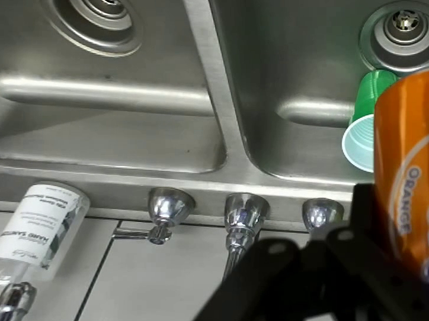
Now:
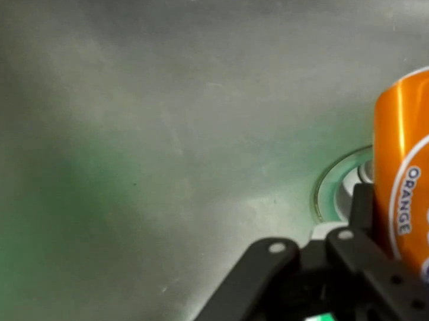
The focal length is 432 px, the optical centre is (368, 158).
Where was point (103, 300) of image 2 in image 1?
[253, 70]
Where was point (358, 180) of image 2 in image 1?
[384, 28]
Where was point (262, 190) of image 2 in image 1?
[331, 26]
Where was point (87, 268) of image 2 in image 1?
[250, 48]
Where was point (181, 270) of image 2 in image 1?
[280, 75]
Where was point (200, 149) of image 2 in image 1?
out of view
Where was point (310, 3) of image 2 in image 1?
out of view
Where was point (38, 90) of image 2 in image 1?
out of view
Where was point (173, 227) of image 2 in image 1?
[281, 45]
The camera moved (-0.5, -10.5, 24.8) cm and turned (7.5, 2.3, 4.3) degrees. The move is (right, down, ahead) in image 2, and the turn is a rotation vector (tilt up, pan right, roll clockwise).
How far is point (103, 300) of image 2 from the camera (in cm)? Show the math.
In image 1: (253, 70)
Lens distortion: small
Corrected for the turn = (253, 70) rotated by (-7.5, -2.3, -4.3) degrees = (232, 136)
Parallax in y = 136 - 300 = -164 px
Pixels from centre = 136 - 158 = -22 px
Depth = (focal length * move down - pixels from centre * move ahead) / parallax = (432 * (-10.5) - (-22) * 24.8) / (-164) = (-4536 - (-545.6)) / (-164) = -3990.4 / (-164) = 24.3 cm
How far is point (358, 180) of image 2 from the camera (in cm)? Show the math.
In image 1: (384, 28)
Lens distortion: small
Corrected for the turn = (384, 28) rotated by (-7.5, -2.3, -4.3) degrees = (359, 87)
Parallax in y = 87 - 180 = -93 px
Pixels from centre = 87 - 158 = -71 px
Depth = (focal length * move down - pixels from centre * move ahead) / parallax = (432 * (-10.5) - (-71) * 24.8) / (-93) = (-4536 - (-1760.8)) / (-93) = -2775.2 / (-93) = 29.8 cm
